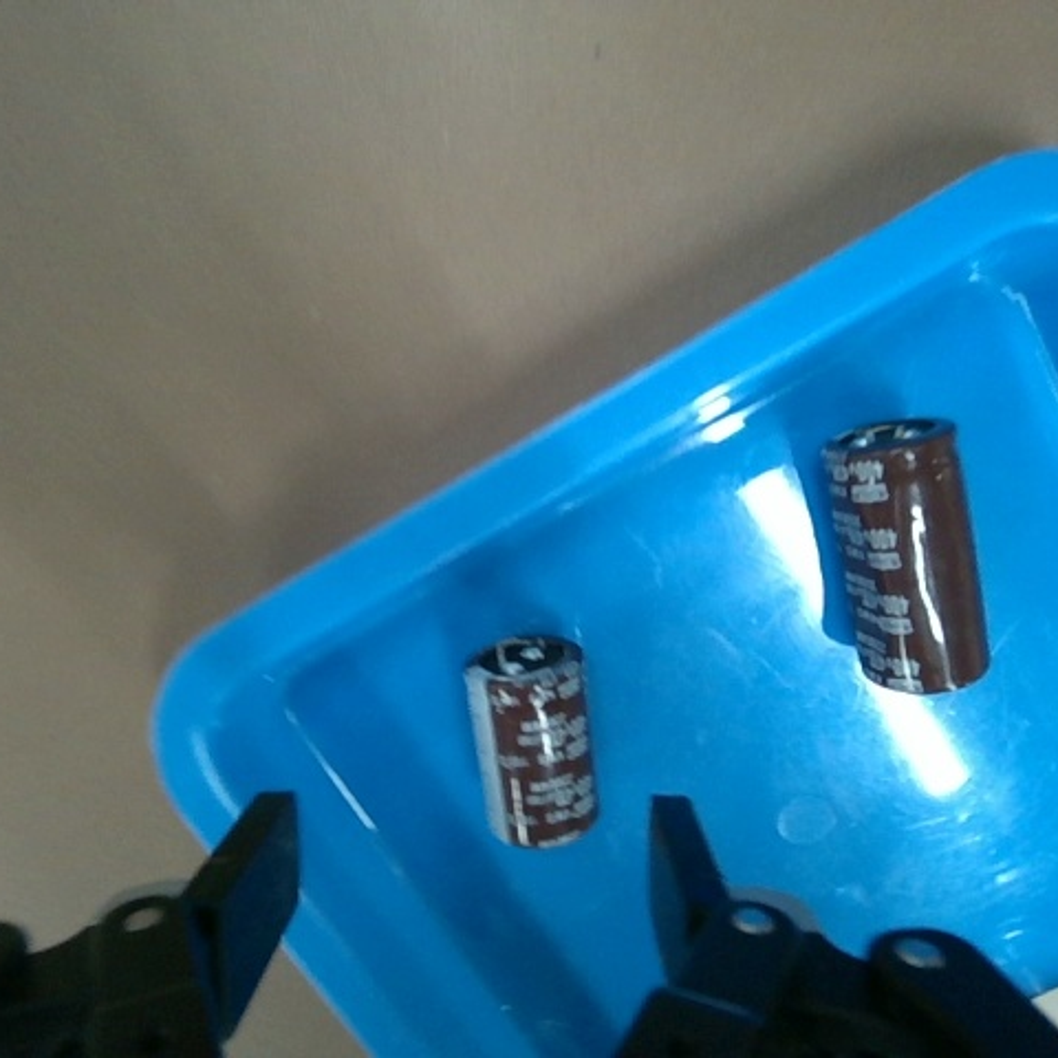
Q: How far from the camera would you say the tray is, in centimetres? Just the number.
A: 23.7
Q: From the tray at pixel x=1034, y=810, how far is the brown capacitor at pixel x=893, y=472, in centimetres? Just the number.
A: 12.0
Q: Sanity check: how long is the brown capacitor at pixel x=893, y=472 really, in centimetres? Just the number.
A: 6.4
